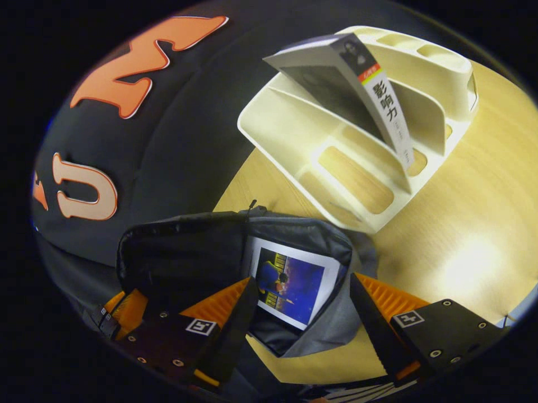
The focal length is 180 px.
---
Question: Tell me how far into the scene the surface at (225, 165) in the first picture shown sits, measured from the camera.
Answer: 57.1 cm

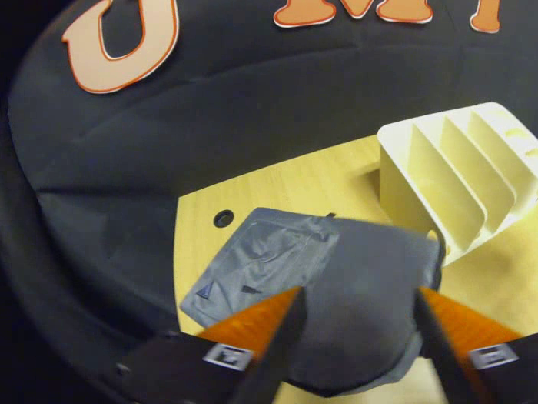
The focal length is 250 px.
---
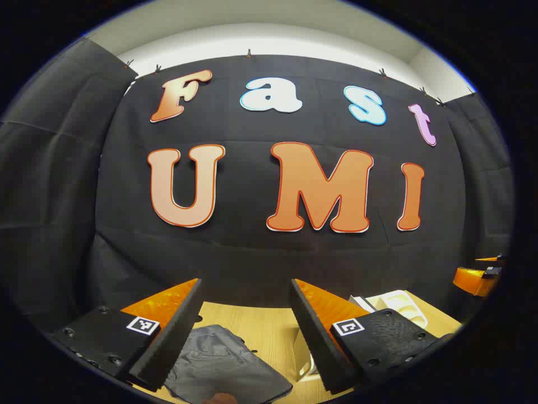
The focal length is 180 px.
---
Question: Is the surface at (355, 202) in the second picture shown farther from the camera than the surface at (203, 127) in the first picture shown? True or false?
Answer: True

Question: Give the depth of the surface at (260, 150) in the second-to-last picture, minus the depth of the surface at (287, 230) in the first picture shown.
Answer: 35.0 cm

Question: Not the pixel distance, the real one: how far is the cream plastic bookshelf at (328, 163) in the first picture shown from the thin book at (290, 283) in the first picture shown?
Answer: 26.3 cm

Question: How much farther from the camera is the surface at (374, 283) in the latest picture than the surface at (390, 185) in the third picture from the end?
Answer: 36.5 cm

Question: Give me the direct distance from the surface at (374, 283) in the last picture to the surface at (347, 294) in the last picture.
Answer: 12.8 cm

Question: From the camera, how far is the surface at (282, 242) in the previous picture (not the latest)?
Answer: 46.3 cm

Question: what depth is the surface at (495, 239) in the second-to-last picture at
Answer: 31.9 cm

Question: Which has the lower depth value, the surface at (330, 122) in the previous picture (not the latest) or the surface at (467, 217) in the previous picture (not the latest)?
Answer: The surface at (467, 217) in the previous picture (not the latest)

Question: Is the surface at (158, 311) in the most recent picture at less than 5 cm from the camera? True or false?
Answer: False

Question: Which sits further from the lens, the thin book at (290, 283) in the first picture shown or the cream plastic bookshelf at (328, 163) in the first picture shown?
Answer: The cream plastic bookshelf

